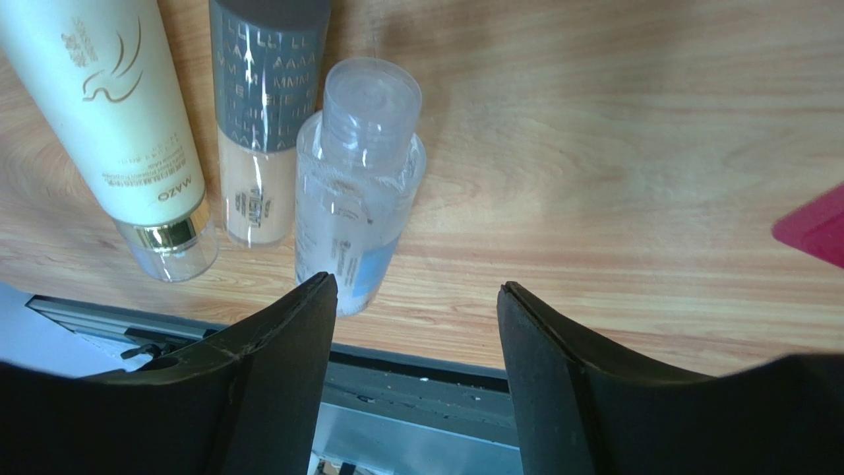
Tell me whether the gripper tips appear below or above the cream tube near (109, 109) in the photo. below
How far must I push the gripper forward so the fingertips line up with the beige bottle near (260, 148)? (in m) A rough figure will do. 0.03 m
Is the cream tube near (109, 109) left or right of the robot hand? left
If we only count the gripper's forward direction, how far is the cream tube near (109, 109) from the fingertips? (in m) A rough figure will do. 0.03 m
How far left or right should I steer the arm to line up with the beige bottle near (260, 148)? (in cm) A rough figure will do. left 5 cm
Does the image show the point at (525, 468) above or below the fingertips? below
